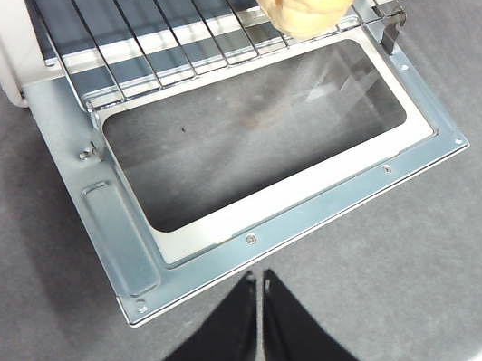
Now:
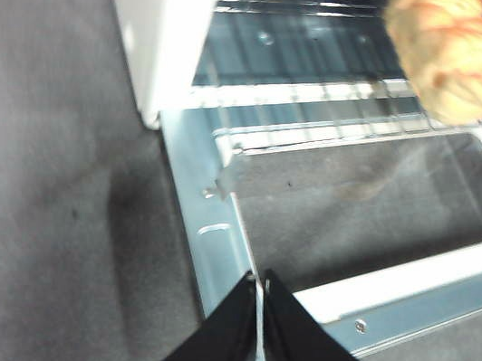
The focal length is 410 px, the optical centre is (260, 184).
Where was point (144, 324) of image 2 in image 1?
[63, 284]
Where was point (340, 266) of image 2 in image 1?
[243, 192]
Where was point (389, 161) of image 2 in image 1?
[279, 85]
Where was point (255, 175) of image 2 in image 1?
[146, 128]
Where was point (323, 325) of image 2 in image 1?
[218, 245]
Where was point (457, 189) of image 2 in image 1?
[352, 95]
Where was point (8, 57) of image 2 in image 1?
out of view
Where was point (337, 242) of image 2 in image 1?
[238, 172]
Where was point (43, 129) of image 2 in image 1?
out of view
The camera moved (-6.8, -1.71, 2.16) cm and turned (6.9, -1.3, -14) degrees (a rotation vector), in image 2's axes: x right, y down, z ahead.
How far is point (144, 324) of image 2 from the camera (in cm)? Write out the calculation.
Same point in image 1: (63, 284)
Lens distortion: small
With the camera's turn undone = (63, 284) rotated by (-6.9, 1.3, 14) degrees = (44, 285)
Shift in x = 44 - 144 = -100 px
Pixels from centre = 44 - 260 = -216 px
Depth = (focal length · move right - pixels from centre · move ahead) / shift = (410 · (-6.8) - (-216) · 2.16) / (-100) = (-2788 - (-466.56)) / (-100) = -2321.44 / (-100) = 23.2 cm
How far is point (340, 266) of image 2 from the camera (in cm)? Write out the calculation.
Same point in image 1: (243, 192)
Lens distortion: small
With the camera's turn undone = (243, 192) rotated by (-6.9, 1.3, 14) degrees = (245, 238)
Shift in x = 245 - 340 = -95 px
Pixels from centre = 245 - 260 = -15 px
Depth = (focal length · move right - pixels from centre · move ahead) / shift = (410 · (-6.8) - (-15) · 2.16) / (-95) = (-2788 - (-32.4)) / (-95) = -2755.6 / (-95) = 29.0 cm
